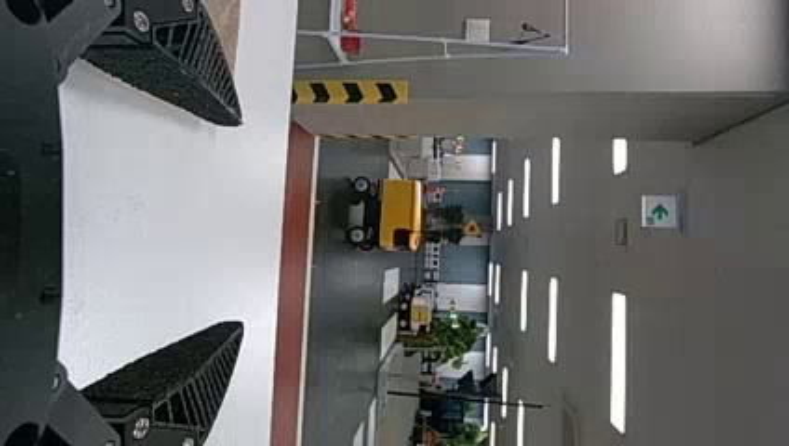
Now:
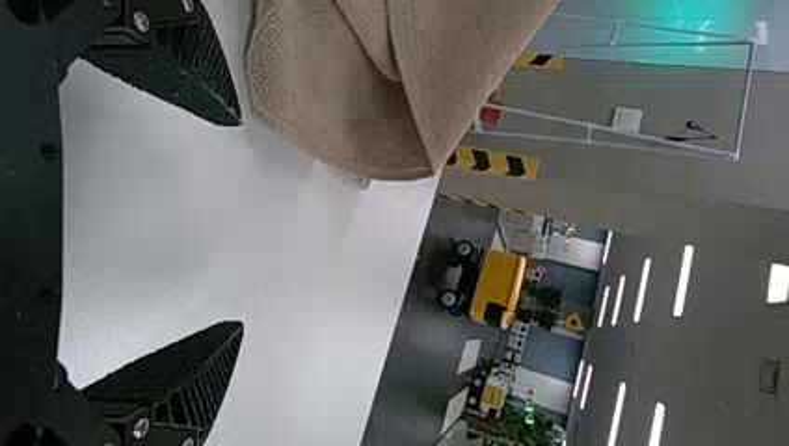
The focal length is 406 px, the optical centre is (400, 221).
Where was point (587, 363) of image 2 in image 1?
[494, 264]
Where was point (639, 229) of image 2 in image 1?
[509, 131]
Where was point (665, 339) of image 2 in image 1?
[548, 224]
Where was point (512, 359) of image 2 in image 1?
[432, 278]
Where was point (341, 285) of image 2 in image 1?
[210, 211]
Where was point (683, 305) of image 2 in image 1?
[558, 193]
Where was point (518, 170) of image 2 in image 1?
[390, 95]
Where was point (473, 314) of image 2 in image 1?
[383, 244]
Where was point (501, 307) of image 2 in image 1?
[407, 231]
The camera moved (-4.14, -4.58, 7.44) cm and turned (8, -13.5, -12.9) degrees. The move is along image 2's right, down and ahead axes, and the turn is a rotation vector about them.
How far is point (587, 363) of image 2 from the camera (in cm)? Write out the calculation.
Match in image 1: (494, 264)
Lens distortion: small
Corrected for the turn = (494, 264) rotated by (-8, 13.5, 12.9) degrees = (586, 363)
Parallax in x = 586 - 587 = -1 px, too small to triangulate
Estimated depth: about 1254.8 cm
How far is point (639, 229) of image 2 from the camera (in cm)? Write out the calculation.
Match in image 1: (509, 131)
Lens distortion: small
Corrected for the turn = (509, 131) rotated by (-8, 13.5, 12.9) degrees = (630, 223)
Parallax in x = 630 - 639 = -9 px, too small to triangulate
Estimated depth: about 244.6 cm
